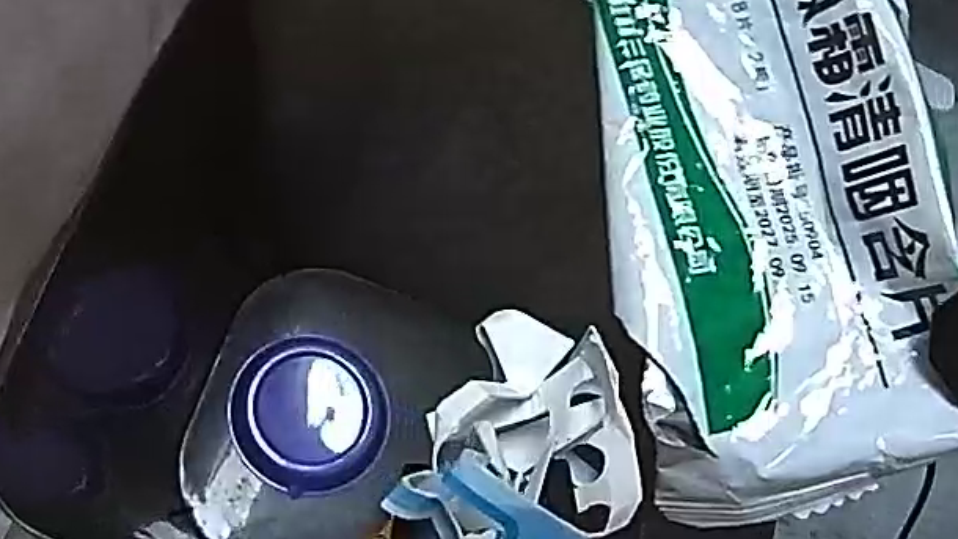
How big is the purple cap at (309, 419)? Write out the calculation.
True span ~ 7.2 cm
Opposite edges: (309, 335), (309, 492)
Span in the image = 492 - 335 = 157 px
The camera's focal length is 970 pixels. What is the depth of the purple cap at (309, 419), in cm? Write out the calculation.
Distance from the camera = focal length * true span / span in the image = 970 * 7.2 / 157 = 44.5 cm
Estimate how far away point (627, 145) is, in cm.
14.5
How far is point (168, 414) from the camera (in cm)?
40.2
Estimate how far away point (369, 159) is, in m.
0.373
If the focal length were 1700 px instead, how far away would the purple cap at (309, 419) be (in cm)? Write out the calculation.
Distance from the camera = focal length * true span / span in the image = 1700 * 7.2 / 157 = 78.0 cm
